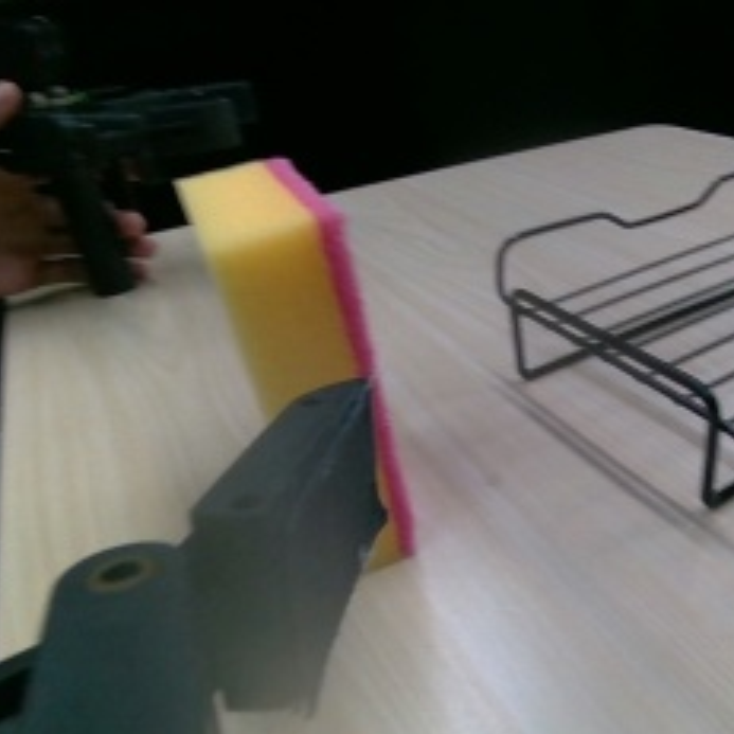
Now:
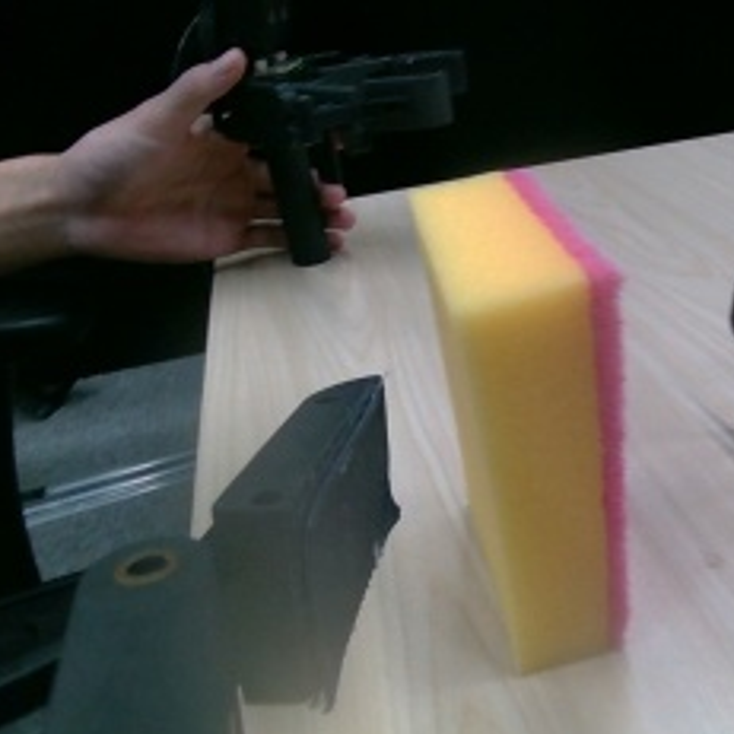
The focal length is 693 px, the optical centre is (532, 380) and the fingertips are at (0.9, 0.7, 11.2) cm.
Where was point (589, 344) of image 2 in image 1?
[326, 273]
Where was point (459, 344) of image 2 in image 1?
[216, 279]
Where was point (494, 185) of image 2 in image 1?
[250, 170]
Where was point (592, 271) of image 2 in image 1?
[320, 214]
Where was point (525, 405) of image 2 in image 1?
[282, 328]
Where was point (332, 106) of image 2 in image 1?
[116, 132]
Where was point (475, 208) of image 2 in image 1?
[231, 185]
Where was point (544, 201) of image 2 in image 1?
[292, 176]
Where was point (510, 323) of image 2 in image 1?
[256, 258]
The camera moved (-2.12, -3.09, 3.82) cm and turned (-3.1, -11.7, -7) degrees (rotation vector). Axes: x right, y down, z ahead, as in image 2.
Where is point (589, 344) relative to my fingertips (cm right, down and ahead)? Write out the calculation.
In image 1: (326, 273)
Lens distortion: small
Corrected for the turn = (326, 273) rotated by (3.1, 11.7, 7) degrees = (488, 224)
Disparity in y = 224 - 344 = -120 px
Pixels from centre = 224 - 380 = -156 px
Depth = (focal length * move down - pixels from centre * move ahead) / disparity = (693 * (-3.09) - (-156) * 3.82) / (-120) = (-2141.37 - (-595.92)) / (-120) = -1545.45 / (-120) = 12.9 cm
Right of the camera = (x - centre x) * depth / focal length = (589 - 532) * 12.9 / 693 = 1.1 cm
Down from the camera = (y - centre y) * depth / focal length = (344 - 380) * 12.9 / 693 = -0.7 cm
Offset = (right, down, depth) - fingertips = (1.1, -0.7, 12.9) - (0.9, 0.7, 11.2) = (0.2, -1.4, 1.7) cm
Would the fingertips close on that exact spot? no
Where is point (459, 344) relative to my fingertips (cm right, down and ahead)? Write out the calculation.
In image 1: (216, 279)
Lens distortion: small
Corrected for the turn = (216, 279) rotated by (3.1, 11.7, 7) degrees = (387, 221)
Disparity in y = 221 - 344 = -123 px
Pixels from centre = 221 - 380 = -159 px
Depth = (focal length * move down - pixels from centre * move ahead) / disparity = (693 * (-3.09) - (-159) * 3.82) / (-123) = (-2141.37 - (-607.38)) / (-123) = -1533.99 / (-123) = 12.5 cm
Right of the camera = (x - centre x) * depth / focal length = (459 - 532) * 12.5 / 693 = -1.3 cm
Down from the camera = (y - centre y) * depth / focal length = (344 - 380) * 12.5 / 693 = -0.6 cm
Offset = (right, down, depth) - fingertips = (-1.3, -0.6, 12.5) - (0.9, 0.7, 11.2) = (-2.2, -1.3, 1.3) cm
Would the fingertips close on that exact spot? no
